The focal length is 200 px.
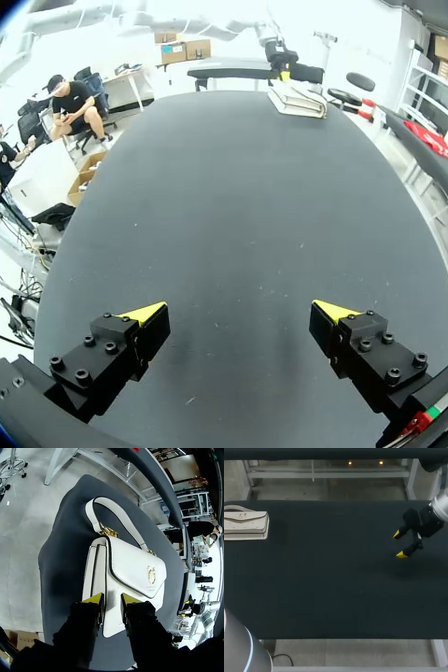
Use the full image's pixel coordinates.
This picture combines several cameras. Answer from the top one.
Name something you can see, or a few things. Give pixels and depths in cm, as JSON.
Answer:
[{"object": "bag", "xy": [298, 100], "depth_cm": 45.0}]

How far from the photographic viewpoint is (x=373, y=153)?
0.382 m

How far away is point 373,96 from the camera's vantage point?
2.068m

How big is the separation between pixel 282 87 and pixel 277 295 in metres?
0.598

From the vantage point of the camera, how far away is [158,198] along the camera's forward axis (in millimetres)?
289

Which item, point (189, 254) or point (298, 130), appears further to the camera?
point (298, 130)

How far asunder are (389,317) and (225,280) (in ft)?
0.718

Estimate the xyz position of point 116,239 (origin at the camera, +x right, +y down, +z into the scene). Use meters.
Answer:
(-0.150, 0.020, 0.247)

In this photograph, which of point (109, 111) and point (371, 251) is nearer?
point (371, 251)

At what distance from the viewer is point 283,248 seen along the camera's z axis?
0.231 m

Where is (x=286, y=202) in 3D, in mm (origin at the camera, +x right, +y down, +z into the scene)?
(90, -32, 277)

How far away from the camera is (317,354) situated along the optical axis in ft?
0.504

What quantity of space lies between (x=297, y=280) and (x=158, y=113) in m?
0.580

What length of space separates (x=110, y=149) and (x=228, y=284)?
0.425 metres

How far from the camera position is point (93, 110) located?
147.8 cm

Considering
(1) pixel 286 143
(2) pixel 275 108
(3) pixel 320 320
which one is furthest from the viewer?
(2) pixel 275 108

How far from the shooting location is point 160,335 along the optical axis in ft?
0.319

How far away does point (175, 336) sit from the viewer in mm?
175
